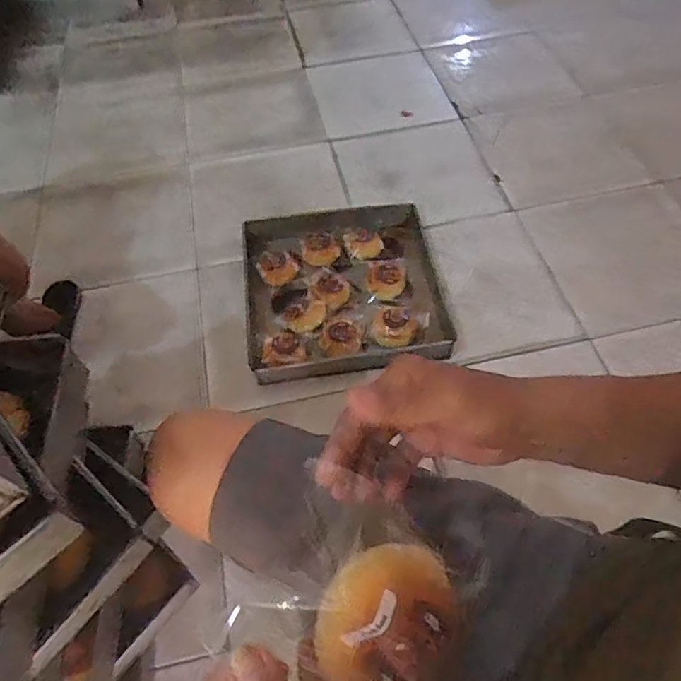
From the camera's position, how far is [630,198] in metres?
1.284

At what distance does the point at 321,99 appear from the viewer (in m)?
1.494

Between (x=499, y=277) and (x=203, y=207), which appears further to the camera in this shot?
(x=203, y=207)

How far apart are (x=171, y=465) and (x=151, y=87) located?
51.22 inches

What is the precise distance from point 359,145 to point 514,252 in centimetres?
61.4

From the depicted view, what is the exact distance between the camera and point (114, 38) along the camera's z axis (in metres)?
1.762

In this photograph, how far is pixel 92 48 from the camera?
5.885 feet

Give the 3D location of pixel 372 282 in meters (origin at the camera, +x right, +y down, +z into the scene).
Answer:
(0.071, -0.126, 1.144)

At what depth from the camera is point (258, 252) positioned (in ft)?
3.853

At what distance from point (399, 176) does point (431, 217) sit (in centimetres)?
17.5

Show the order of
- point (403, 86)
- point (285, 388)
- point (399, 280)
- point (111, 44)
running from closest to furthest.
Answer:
point (285, 388) → point (399, 280) → point (403, 86) → point (111, 44)

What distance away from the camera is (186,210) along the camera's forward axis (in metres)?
1.295

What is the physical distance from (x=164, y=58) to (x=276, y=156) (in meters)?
0.732

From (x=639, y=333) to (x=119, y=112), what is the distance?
4.599 ft

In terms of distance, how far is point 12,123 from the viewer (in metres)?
1.445

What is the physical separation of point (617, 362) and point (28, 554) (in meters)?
1.050

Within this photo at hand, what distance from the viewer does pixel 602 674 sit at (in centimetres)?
29.8

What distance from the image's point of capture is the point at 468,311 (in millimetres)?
1111

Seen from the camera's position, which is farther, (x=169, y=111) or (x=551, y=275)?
(x=169, y=111)

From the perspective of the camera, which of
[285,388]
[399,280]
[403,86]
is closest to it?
[285,388]

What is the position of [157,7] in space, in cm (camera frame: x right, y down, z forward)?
(-59.2, -107.9, 169.0)

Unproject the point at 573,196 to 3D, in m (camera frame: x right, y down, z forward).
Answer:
(0.576, -0.358, 1.291)

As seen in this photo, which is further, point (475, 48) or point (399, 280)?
point (475, 48)
